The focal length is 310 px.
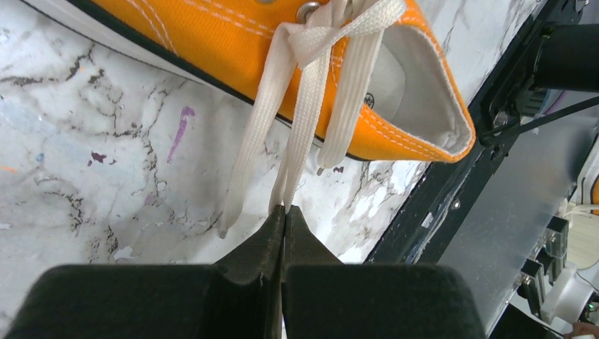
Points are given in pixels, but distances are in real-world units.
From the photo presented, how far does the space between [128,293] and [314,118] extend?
87 millimetres

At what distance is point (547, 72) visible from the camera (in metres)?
0.30

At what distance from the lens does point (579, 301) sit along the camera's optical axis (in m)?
0.77

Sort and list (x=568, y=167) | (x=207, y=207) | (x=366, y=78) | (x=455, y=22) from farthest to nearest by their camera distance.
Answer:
(x=568, y=167)
(x=455, y=22)
(x=207, y=207)
(x=366, y=78)

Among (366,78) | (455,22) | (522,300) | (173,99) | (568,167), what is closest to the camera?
(366,78)

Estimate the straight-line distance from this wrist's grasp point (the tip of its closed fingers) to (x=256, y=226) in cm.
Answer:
3.9

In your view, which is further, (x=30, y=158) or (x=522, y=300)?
(x=522, y=300)

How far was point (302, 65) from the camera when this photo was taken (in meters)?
0.10

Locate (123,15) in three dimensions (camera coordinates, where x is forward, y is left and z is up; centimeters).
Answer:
(8.6, 5.1, 4.5)

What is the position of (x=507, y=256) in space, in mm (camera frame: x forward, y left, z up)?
(535, -362, -148)

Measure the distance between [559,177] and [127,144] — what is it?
71.7 centimetres

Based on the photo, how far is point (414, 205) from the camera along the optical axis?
0.934ft

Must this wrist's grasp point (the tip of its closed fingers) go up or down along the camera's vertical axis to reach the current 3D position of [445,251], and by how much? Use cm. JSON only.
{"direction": "down", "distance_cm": 7.4}

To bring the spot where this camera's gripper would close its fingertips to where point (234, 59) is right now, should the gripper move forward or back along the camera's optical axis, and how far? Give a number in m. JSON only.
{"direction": "back", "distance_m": 0.046}

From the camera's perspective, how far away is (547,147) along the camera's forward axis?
0.47 metres

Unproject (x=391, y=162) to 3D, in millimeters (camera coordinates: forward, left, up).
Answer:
(242, -70, 8)

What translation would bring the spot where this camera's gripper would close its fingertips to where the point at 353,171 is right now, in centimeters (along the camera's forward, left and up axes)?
(6.8, -4.3, 2.0)

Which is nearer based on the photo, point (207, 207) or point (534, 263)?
point (207, 207)

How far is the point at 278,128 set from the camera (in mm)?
168

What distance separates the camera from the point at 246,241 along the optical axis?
0.319 feet

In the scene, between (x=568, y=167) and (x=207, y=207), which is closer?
(x=207, y=207)

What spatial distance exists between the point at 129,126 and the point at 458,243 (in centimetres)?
37.7

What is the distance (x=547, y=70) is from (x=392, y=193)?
0.703 feet

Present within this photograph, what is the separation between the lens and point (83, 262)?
0.427 feet

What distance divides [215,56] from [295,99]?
32 millimetres

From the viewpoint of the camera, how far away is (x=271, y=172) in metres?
0.17

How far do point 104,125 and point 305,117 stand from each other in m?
0.08
